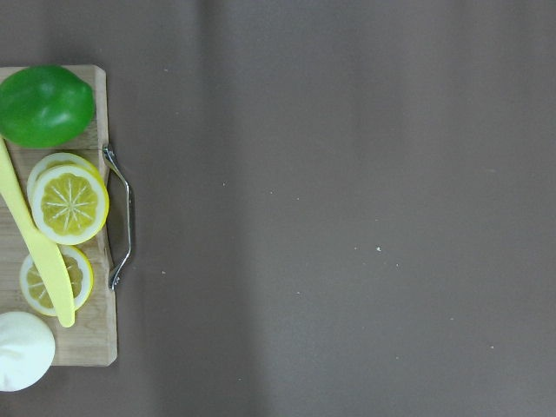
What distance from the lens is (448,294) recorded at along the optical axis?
325mm

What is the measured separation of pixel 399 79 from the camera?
0.315 metres

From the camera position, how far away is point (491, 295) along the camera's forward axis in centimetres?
32.3

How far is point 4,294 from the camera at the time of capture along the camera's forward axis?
321 mm

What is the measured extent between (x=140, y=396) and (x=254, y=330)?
0.374 feet

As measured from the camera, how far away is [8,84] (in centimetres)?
26.5

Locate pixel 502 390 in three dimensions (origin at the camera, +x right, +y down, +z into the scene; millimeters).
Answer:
(183, 150, 328)

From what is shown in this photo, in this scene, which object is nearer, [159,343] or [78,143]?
[78,143]

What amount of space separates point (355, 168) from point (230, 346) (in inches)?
7.05

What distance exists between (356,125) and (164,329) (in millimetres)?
230

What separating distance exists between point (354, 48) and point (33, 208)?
0.897 feet

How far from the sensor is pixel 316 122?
1.048 feet

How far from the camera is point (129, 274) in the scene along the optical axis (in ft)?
1.092

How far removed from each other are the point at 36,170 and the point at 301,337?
0.804 ft

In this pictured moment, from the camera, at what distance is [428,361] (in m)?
0.329

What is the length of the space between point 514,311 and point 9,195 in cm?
40.8

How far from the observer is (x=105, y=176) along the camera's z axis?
32.0cm

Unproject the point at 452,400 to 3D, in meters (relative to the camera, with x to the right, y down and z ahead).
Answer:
(0.143, 0.159, 0.330)

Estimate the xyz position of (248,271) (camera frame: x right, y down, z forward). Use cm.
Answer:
(-2.5, 5.3, 32.9)

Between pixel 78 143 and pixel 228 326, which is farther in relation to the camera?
pixel 228 326
